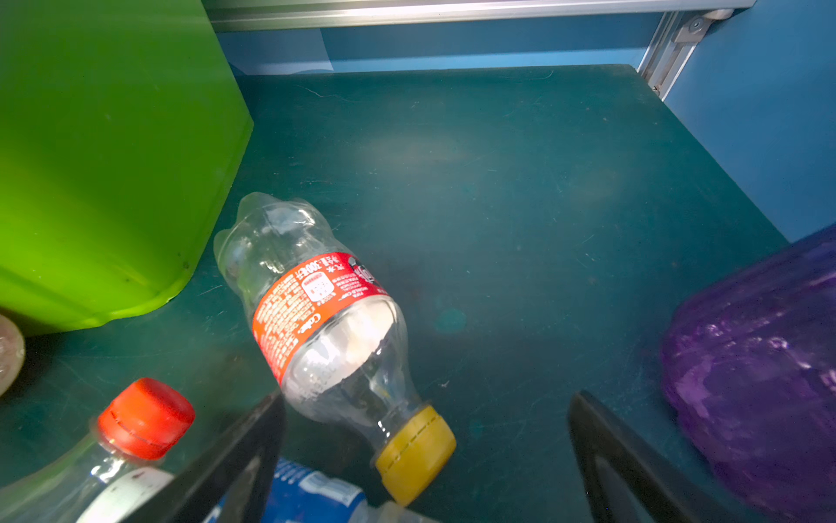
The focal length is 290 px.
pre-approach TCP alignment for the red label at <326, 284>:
Left 3.8 centimetres and up 1.6 centimetres.
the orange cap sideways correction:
Left 11.0 centimetres.
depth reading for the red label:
12.5 centimetres.
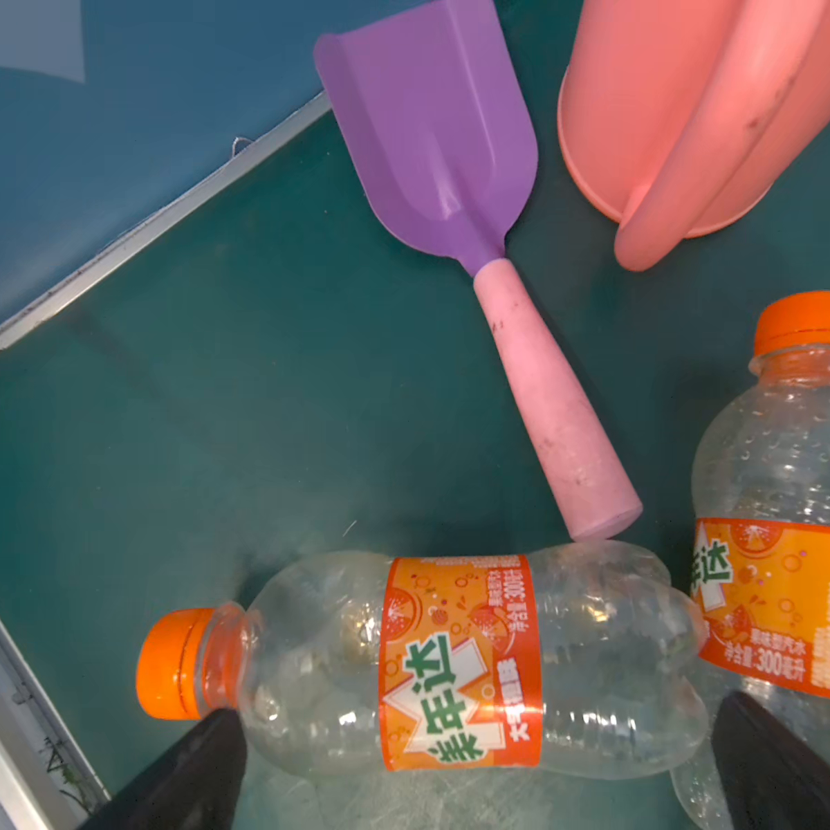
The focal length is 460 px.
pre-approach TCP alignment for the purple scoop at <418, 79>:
Left 1.8 centimetres and up 13.1 centimetres.
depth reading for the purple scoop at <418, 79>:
18.2 centimetres.
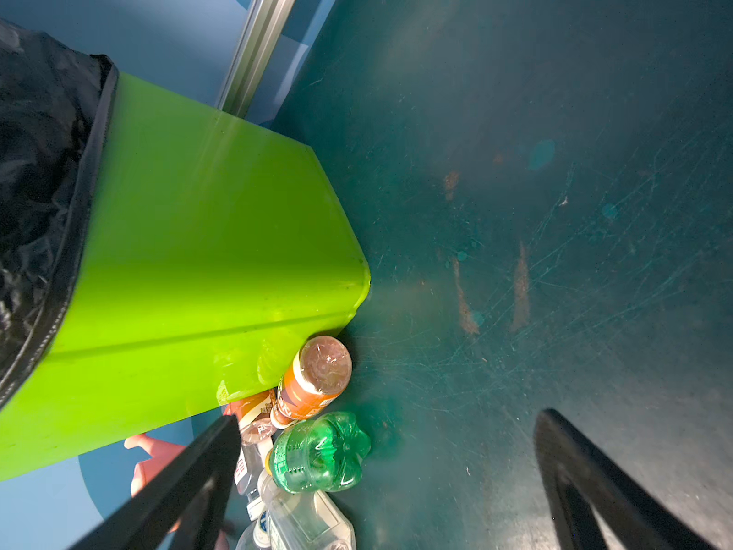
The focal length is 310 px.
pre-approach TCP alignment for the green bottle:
Left 5.3 centimetres and down 19.4 centimetres.
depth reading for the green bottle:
27.9 centimetres.
